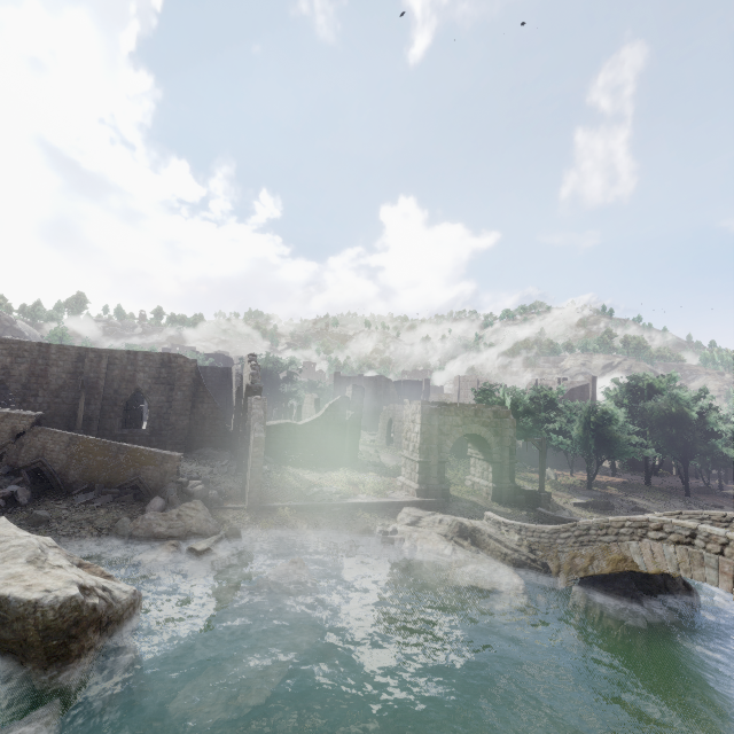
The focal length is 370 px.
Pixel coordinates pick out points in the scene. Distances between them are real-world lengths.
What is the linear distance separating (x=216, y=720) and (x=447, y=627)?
803cm

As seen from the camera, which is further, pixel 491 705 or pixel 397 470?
pixel 397 470

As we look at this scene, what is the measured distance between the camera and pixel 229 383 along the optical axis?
38.0m

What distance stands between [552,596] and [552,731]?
6.27 metres

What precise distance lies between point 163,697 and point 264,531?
26.0ft

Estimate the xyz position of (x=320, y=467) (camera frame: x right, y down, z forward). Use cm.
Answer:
(-370, 800, 2927)

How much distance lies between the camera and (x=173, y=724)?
345 inches

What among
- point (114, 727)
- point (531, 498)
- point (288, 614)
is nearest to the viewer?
point (114, 727)

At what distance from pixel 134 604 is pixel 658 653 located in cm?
1745

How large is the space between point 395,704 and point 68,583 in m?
8.85

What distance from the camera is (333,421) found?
107 feet

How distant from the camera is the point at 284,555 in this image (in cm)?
1605

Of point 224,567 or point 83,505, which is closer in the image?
point 224,567

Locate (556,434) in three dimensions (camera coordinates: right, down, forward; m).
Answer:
(20.53, 7.26, 39.69)

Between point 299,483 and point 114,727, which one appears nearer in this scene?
point 114,727

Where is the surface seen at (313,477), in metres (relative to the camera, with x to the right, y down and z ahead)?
(-3.57, 7.41, 24.56)

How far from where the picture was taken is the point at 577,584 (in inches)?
593

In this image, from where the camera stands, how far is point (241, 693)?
31.9ft

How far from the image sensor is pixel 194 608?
12633 millimetres

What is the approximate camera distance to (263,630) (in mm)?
12016

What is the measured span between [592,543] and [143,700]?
15481 mm

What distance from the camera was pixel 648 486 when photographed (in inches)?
1524

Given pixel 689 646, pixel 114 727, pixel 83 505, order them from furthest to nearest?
pixel 83 505 > pixel 689 646 > pixel 114 727
